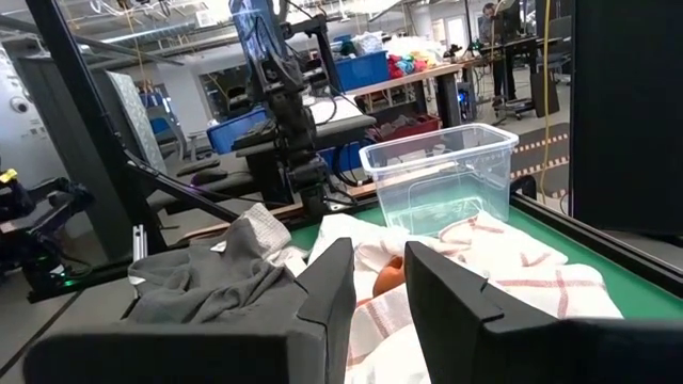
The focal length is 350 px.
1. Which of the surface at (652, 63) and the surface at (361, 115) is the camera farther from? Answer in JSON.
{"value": "surface at (652, 63)"}
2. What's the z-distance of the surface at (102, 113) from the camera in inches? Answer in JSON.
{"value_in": 26}
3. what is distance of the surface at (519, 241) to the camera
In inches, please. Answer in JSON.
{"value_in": 14}
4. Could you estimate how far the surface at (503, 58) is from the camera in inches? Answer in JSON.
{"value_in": 192}
